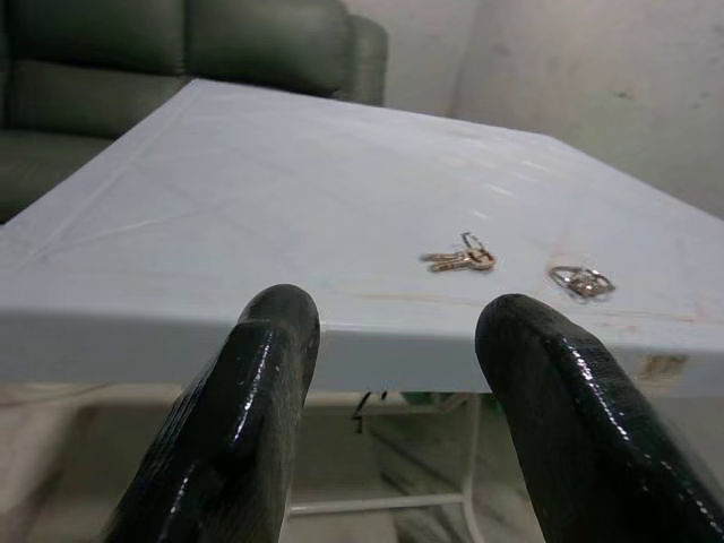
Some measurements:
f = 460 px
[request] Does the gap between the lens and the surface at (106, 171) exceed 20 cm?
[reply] yes
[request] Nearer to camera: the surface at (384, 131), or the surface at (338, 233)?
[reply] surface at (338, 233)
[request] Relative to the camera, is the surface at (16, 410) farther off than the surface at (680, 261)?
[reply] yes
